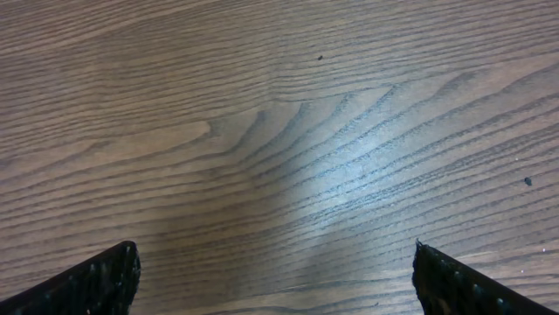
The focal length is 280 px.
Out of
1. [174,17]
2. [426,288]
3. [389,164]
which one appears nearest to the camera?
[426,288]

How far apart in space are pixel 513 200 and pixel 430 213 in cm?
5.4

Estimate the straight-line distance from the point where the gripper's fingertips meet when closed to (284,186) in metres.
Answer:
0.098

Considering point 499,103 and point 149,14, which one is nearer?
point 499,103

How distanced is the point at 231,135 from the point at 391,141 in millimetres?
110

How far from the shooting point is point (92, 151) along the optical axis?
20.4 cm

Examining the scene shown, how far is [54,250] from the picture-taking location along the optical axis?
0.196m

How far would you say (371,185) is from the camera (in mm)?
189

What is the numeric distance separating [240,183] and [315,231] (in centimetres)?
6.0

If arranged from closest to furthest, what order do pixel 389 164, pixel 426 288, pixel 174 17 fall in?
pixel 426 288 → pixel 389 164 → pixel 174 17

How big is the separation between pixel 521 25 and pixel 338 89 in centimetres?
13.6

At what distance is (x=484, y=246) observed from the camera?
0.180 meters

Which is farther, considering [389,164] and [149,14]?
[149,14]

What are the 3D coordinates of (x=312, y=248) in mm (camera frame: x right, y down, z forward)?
(21, 59, 186)

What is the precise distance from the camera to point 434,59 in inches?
7.80

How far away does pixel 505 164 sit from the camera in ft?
0.610

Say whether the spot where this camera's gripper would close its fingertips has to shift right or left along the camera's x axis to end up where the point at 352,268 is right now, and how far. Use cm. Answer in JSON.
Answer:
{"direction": "right", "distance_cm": 4.8}

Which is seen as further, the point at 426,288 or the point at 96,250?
the point at 96,250

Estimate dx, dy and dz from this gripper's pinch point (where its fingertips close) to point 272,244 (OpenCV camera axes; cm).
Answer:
(-0.4, 2.4, 9.2)

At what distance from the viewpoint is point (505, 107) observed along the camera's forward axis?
0.191 m

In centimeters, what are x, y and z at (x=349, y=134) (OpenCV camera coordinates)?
(4.8, -1.6, 19.5)

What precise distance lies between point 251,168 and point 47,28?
198 millimetres

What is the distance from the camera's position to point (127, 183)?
19.9 centimetres

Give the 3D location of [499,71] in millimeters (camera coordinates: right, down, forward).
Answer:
(151, -60, 194)

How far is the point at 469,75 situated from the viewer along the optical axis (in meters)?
0.195

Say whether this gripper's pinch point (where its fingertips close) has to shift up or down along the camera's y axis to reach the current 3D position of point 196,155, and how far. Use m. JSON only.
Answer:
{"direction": "up", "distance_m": 0.035}
